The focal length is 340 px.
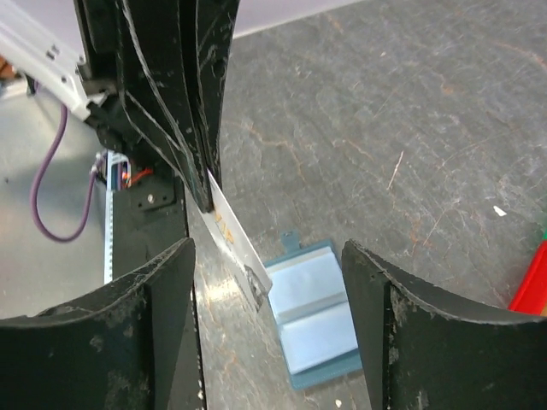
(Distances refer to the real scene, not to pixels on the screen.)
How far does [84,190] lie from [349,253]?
1.793 feet

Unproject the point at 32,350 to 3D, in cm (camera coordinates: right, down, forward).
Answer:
(-3.5, 2.1, 4.8)

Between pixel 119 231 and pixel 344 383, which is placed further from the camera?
pixel 119 231

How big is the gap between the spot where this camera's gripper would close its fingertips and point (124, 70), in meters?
0.11

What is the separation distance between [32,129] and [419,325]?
76.8 cm

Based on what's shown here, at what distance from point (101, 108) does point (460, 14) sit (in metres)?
0.61

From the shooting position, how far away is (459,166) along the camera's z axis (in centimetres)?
46.3

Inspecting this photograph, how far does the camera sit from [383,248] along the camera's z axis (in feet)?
1.42

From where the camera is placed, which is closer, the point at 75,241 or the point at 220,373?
the point at 220,373

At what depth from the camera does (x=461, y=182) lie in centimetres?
45.4

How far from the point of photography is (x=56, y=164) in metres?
0.59

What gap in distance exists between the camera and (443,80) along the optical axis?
0.53 m

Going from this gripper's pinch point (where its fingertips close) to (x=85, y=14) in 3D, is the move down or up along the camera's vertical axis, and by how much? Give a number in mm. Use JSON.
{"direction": "up", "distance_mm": 102}

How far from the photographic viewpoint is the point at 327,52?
59.8 centimetres

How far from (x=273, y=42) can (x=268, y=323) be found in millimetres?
505

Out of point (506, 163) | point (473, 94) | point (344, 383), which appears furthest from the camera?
point (473, 94)

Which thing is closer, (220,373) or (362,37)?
(220,373)

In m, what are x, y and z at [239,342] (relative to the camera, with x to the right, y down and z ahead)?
(-0.040, 0.169, 0.414)

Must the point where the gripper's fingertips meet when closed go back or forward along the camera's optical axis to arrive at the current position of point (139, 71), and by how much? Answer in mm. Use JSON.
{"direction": "forward", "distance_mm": 20}

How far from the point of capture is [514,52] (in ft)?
1.74

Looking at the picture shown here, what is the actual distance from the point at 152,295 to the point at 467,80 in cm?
59.4

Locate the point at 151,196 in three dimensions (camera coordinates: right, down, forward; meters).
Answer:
(-0.186, -0.016, 0.517)

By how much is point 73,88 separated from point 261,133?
0.27 meters

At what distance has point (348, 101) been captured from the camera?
544mm

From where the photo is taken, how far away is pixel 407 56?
0.56 m

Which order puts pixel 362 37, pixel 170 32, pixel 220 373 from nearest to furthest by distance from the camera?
pixel 170 32, pixel 220 373, pixel 362 37

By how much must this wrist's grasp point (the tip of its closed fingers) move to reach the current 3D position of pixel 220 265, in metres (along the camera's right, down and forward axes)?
(-0.069, 0.064, 0.312)
